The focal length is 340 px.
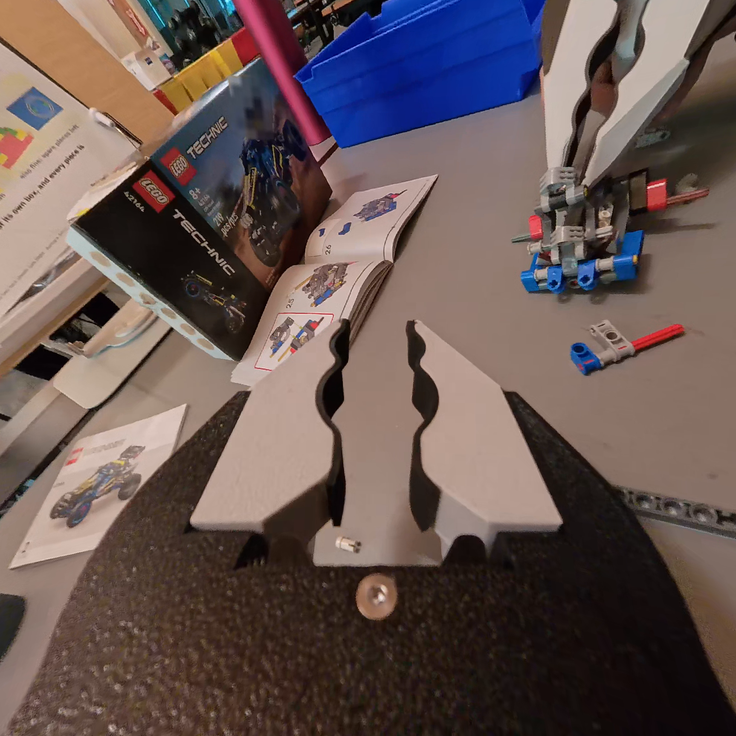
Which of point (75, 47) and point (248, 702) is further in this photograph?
point (75, 47)

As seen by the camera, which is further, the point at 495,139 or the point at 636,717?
the point at 495,139

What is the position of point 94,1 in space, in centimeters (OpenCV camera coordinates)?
(-391.4, -527.4, 494.1)

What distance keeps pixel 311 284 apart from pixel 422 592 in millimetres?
271

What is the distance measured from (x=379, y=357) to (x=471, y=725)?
202 mm

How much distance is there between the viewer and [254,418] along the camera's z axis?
88 millimetres

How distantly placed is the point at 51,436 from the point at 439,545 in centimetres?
42.7

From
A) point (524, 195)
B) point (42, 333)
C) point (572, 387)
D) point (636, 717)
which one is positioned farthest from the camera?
point (42, 333)

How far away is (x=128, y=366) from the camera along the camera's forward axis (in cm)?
39.0

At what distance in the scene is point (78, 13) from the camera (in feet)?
16.059

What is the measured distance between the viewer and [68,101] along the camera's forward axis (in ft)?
1.014

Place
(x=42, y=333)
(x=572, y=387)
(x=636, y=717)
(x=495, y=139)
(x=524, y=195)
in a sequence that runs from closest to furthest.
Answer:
(x=636, y=717) → (x=572, y=387) → (x=524, y=195) → (x=42, y=333) → (x=495, y=139)

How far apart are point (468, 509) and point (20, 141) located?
440 mm

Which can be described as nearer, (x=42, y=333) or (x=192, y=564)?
(x=192, y=564)

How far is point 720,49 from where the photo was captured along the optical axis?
26.8cm

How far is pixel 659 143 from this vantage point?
0.777 ft

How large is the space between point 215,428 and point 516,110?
44.3 centimetres

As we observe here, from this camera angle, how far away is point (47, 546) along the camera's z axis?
0.873 feet

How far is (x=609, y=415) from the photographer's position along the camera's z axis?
0.503 feet

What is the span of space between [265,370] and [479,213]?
218mm

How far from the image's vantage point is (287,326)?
0.935 ft

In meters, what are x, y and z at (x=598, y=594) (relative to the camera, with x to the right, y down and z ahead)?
(0.036, 0.035, 0.053)

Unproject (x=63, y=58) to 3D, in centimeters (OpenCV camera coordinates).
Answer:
(-27.1, -27.7, 31.0)
